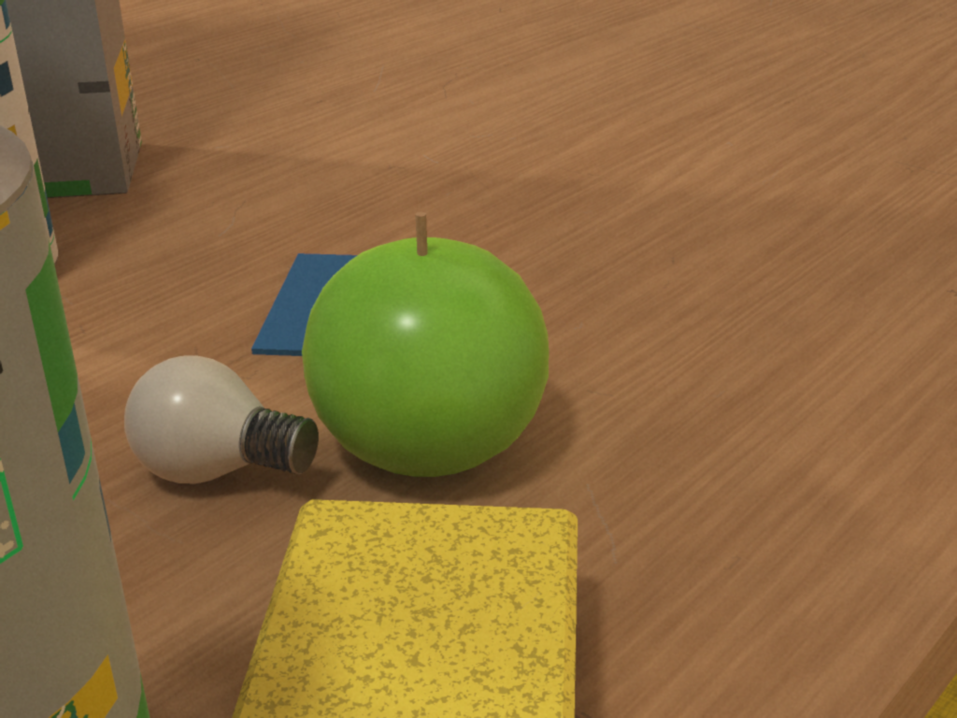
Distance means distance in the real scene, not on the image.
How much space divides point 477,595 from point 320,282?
185 mm

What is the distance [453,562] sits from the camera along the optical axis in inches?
9.47

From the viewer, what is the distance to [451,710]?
0.208 m

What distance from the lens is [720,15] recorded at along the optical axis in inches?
26.00

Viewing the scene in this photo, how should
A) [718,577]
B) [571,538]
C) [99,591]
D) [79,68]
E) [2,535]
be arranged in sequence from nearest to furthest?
[2,535] < [99,591] < [571,538] < [718,577] < [79,68]

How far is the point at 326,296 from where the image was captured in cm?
29.2

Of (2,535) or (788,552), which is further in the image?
(788,552)

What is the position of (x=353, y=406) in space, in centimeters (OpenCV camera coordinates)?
(-2.8, 1.1, 28.3)

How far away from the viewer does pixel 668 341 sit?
365 mm

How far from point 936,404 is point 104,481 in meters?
0.220

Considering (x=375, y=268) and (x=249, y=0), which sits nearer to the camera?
(x=375, y=268)

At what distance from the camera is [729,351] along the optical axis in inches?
14.18

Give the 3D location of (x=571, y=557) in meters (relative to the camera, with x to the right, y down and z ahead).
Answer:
(0.018, 0.039, 0.243)

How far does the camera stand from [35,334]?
0.144 metres

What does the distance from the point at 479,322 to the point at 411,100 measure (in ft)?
0.960

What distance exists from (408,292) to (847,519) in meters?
0.116

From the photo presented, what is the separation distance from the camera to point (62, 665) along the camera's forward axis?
0.160 meters
